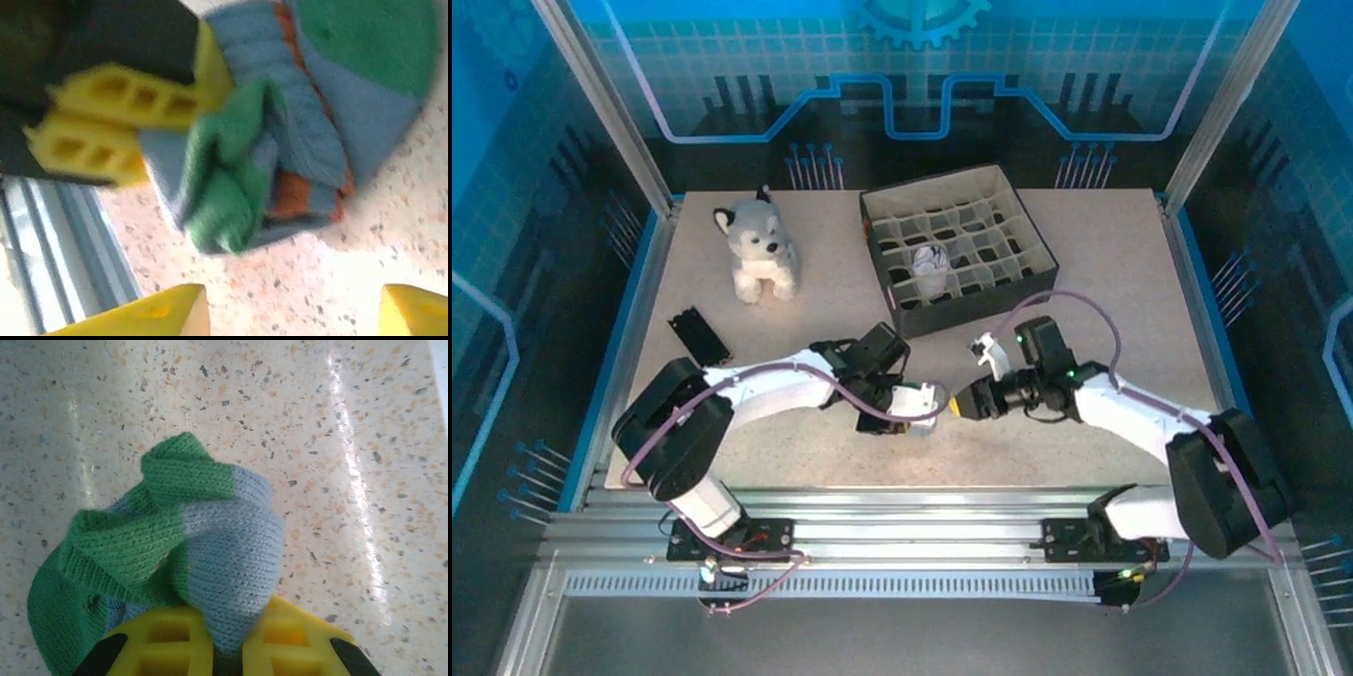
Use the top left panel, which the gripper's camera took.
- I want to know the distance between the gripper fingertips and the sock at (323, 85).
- The fingertips are 3.7 inches from the sock at (323, 85).
